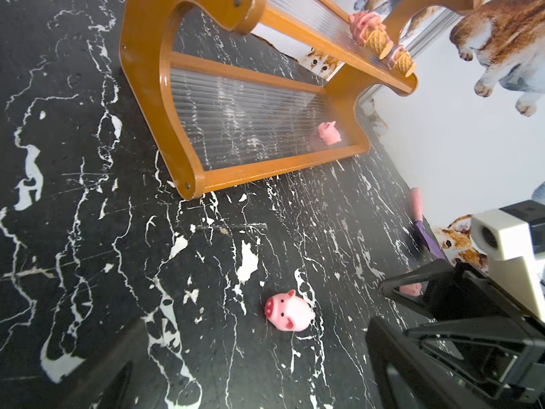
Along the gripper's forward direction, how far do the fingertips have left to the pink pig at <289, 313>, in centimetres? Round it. 8
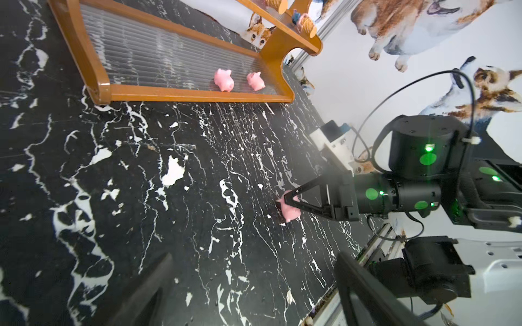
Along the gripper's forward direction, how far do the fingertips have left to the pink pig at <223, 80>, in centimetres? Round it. 31
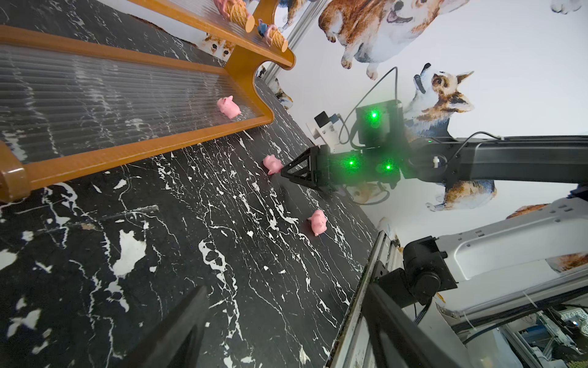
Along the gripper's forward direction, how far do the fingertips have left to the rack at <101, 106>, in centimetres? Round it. 21
